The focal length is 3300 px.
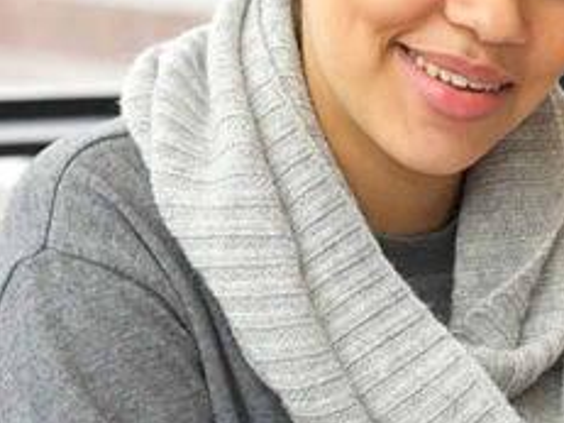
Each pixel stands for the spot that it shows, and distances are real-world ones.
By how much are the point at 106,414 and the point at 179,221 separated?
0.38 feet

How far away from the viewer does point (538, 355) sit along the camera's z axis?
5.87 ft

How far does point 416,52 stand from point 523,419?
0.20 metres

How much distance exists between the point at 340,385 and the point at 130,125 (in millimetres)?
185

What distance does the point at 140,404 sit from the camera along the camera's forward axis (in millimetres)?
1668

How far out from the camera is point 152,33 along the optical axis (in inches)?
117

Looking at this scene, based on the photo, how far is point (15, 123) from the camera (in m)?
2.74

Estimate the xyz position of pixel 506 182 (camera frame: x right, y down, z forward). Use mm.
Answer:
(125, -16, 1854)

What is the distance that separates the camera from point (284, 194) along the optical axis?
69.0 inches

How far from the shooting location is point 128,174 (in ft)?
5.71

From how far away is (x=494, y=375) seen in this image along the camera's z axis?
178 cm

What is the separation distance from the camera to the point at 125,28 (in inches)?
116

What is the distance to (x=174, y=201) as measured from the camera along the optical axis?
1.72 meters

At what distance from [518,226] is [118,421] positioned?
29 cm

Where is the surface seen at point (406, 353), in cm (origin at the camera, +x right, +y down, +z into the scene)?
(6, 7, 174)

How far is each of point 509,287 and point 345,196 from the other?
0.11m

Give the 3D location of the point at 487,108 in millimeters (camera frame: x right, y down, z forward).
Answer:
(108, -55, 1764)
